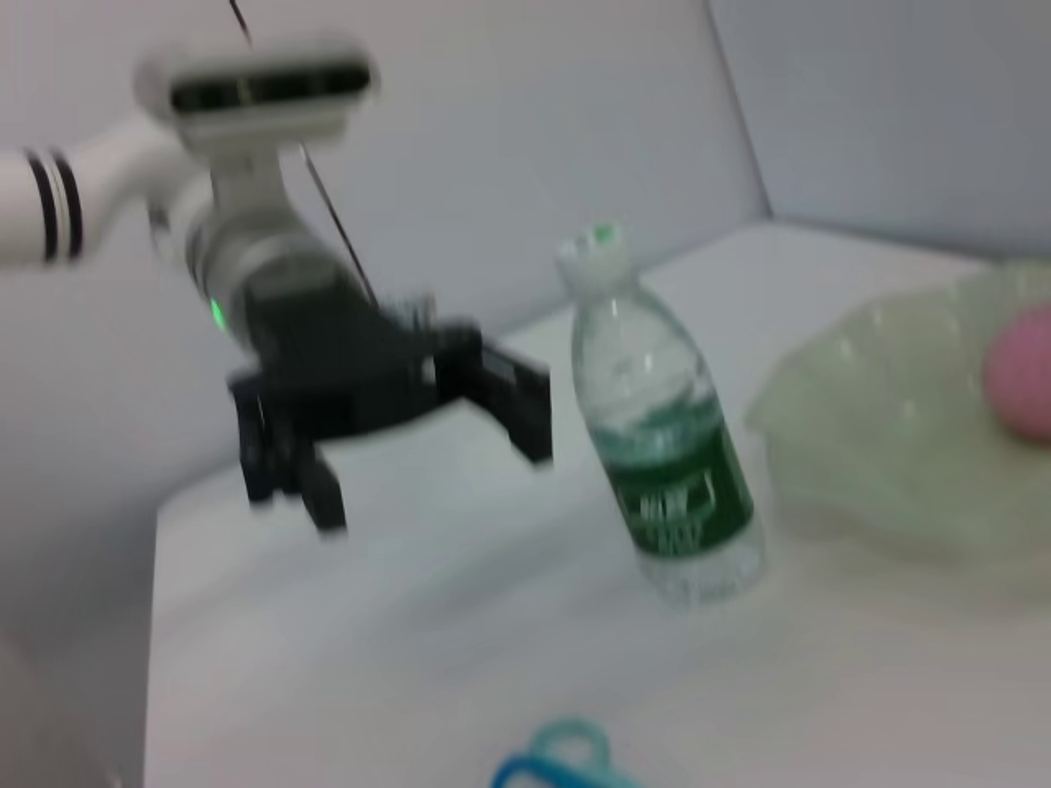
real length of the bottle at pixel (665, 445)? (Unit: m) ~0.177m
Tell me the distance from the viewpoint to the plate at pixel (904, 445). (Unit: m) ~0.506m
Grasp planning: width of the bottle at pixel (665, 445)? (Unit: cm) ~5.8cm
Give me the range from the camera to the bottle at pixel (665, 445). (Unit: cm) ~42.1cm
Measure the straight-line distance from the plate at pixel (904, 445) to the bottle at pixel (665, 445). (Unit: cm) ~15.6cm
